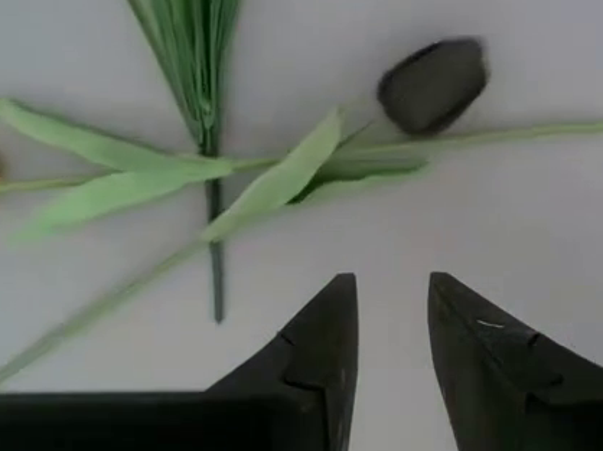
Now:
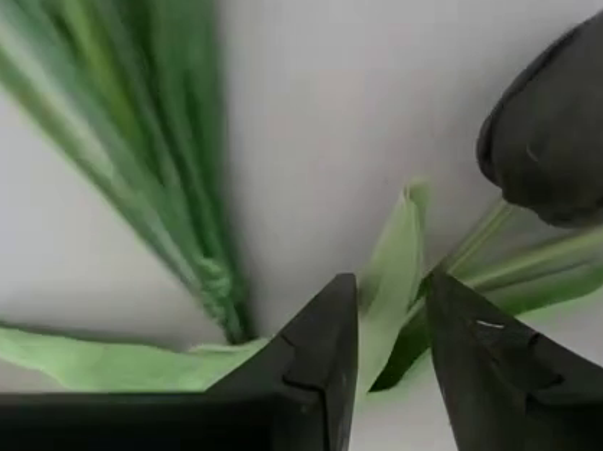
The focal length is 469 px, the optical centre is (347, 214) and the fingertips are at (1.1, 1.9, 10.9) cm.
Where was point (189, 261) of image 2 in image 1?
[188, 98]
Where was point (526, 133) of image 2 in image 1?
[401, 88]
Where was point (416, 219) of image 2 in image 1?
[339, 125]
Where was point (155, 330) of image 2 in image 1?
[149, 129]
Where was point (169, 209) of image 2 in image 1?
[189, 63]
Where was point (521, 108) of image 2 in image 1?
[402, 76]
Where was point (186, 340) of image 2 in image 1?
[174, 148]
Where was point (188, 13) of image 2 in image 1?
out of view
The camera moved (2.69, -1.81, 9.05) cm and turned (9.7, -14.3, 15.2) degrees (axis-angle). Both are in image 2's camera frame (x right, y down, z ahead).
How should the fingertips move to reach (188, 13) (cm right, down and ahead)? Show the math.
In image 1: out of view, so can't triangulate
Depth ≈ 11.0 cm
Right of the camera = (x − centre x) × depth / focal length = (188 − 347) × 11.0 / 469 = -3.7 cm
Down from the camera = (y − centre y) × depth / focal length = (13 − 214) × 11.0 / 469 = -4.7 cm
From the fingertips = (right, down, depth) − fingertips = (-3.7, -4.7, 11.0) − (1.1, 1.9, 10.9) = (-4.8, -6.6, 0.1) cm
Between the fingers? no
